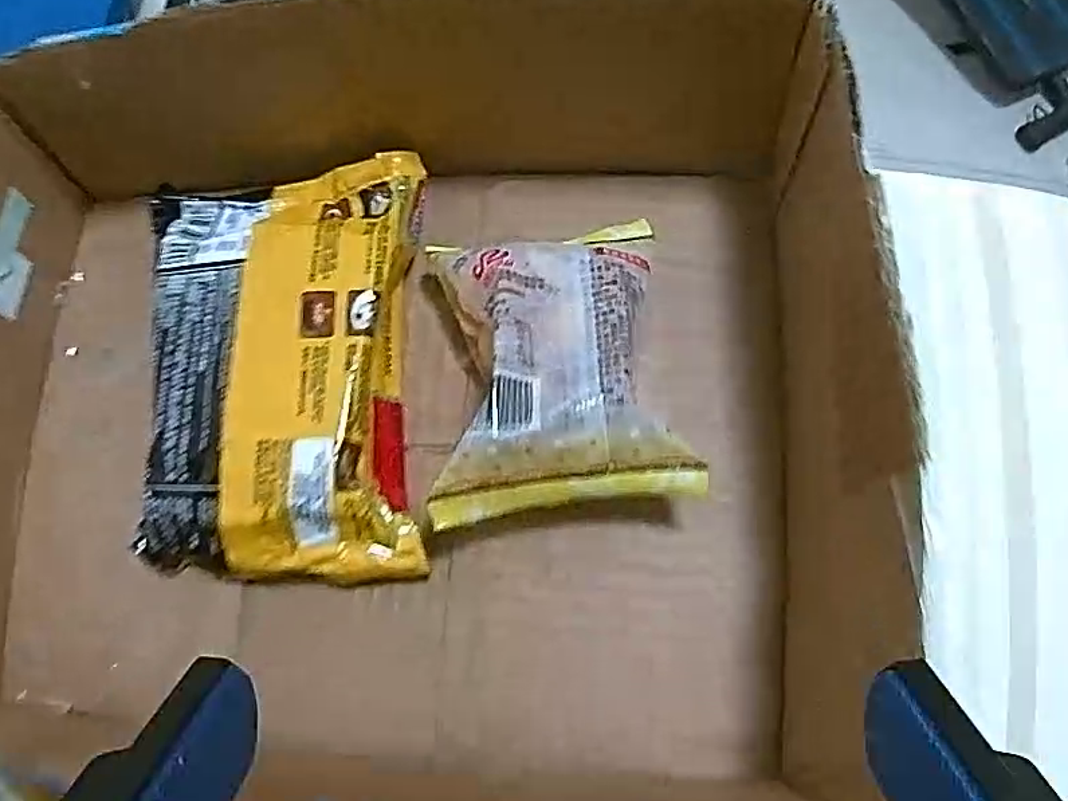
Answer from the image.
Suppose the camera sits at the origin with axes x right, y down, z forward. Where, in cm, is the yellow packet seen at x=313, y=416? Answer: (-8.6, -0.8, 28.2)
